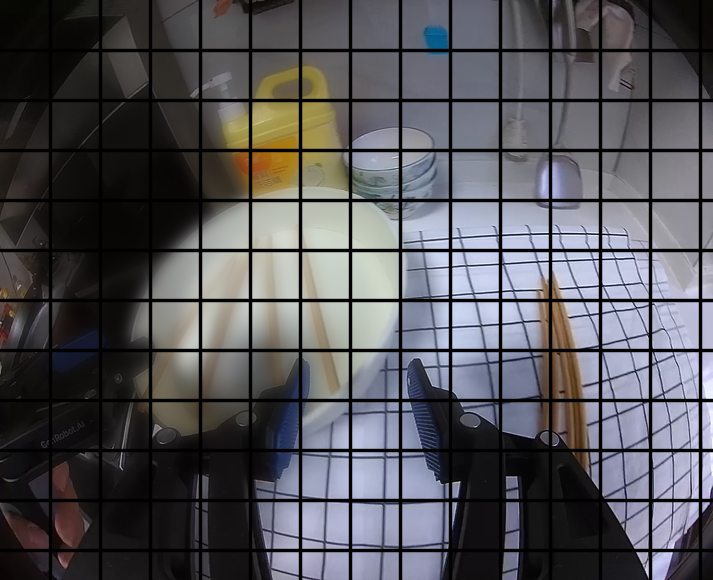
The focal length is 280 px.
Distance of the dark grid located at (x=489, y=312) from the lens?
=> 10.1 in
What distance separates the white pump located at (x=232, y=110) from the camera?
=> 9.5 in
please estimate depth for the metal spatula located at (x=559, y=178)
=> 11.2 in
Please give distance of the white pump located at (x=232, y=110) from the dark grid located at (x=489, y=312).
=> 14.7 in
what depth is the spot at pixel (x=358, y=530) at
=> 6.3 in
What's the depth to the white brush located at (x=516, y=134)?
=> 12.2 in
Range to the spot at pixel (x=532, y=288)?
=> 10.3 in
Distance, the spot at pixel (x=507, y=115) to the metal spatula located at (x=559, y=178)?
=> 4.9 in
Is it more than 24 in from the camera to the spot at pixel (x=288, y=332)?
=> no
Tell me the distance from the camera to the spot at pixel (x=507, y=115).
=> 11.7 in
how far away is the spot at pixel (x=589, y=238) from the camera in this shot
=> 10.5 in
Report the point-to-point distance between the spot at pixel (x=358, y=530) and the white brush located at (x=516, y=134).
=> 20.6 in
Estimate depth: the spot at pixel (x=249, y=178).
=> 12.3 in
